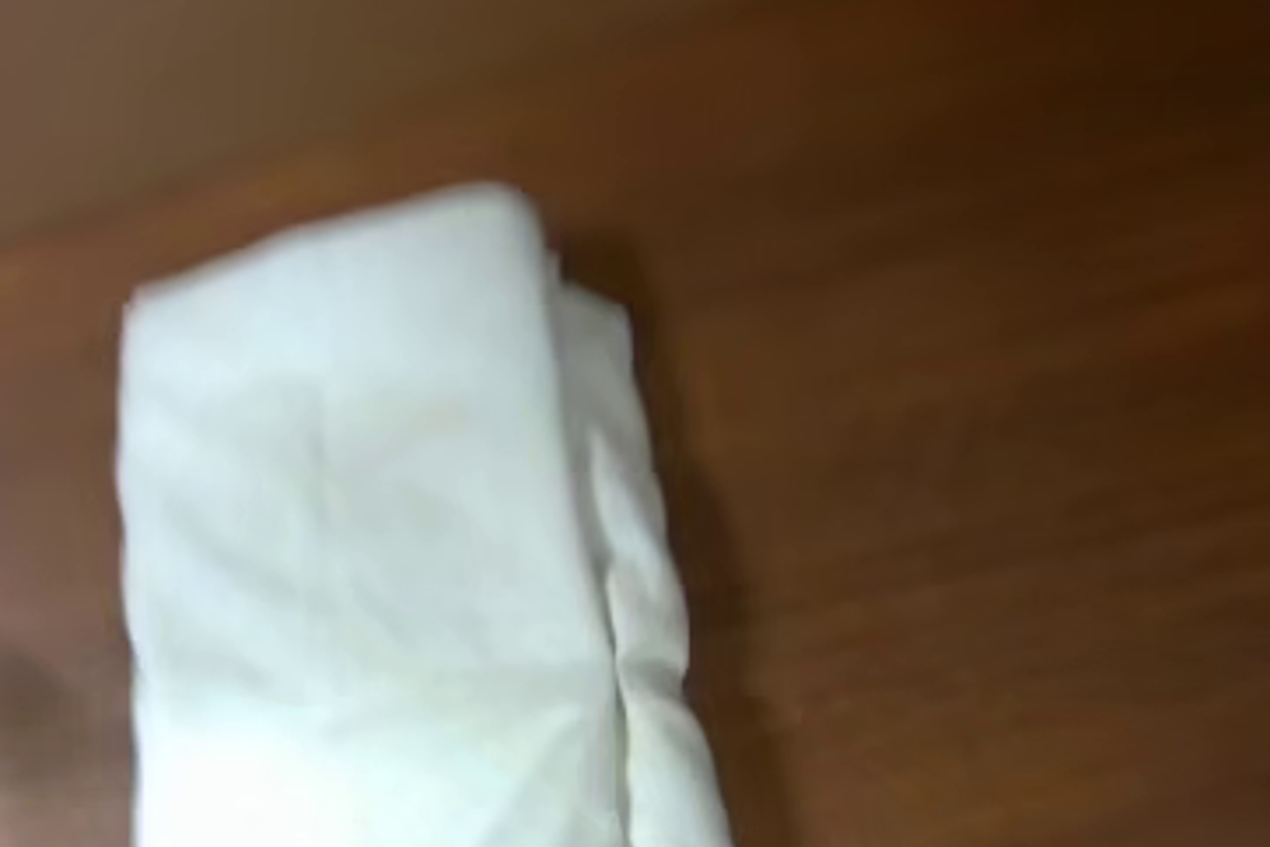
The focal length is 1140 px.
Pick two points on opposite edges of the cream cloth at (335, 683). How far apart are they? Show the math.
True size ≈ 16.6 cm
Edges: (139, 688), (681, 676)
Size in the image = √((681 - 139)² + (688 - 676)²) = 542 px
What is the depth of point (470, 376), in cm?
35.9
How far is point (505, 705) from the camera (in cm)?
32.3
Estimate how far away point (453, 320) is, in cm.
36.7
